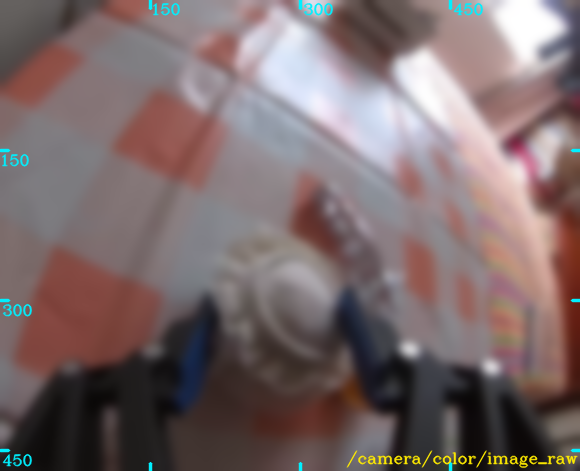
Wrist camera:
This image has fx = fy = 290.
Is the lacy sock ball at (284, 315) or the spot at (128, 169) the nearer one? Weighing the lacy sock ball at (284, 315) against the spot at (128, 169) for camera distance, the nearer is the lacy sock ball at (284, 315).
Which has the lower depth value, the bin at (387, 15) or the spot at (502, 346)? For the bin at (387, 15) versus the spot at (502, 346), closer to the camera is the spot at (502, 346).
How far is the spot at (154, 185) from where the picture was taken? The spot at (154, 185) appears at a camera distance of 0.132 metres.
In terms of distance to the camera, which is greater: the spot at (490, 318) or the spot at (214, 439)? Ranking the spot at (490, 318) and the spot at (214, 439) by depth, the farther comes out as the spot at (490, 318).
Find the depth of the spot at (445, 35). From the look of it, the spot at (445, 35) is 1.780 metres from the camera.
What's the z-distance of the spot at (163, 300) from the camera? From the look of it, the spot at (163, 300) is 0.116 metres from the camera.
